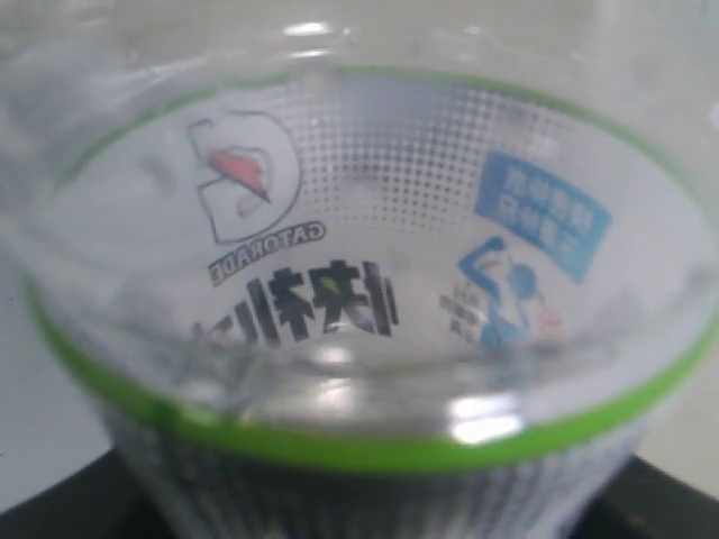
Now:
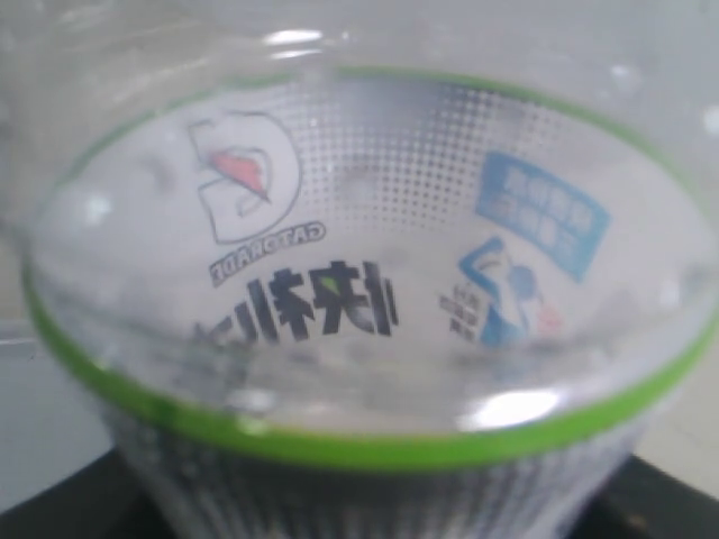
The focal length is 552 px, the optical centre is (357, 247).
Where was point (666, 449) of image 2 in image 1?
out of view
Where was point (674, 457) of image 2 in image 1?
out of view
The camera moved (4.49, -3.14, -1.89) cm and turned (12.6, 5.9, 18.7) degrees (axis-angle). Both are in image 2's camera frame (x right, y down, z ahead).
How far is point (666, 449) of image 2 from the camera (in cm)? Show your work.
Match in image 1: out of view, so can't triangulate
Depth by eye ≈ 25.0 cm
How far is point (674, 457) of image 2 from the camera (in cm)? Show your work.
Match in image 1: out of view, so can't triangulate
Depth by eye ≈ 24.7 cm
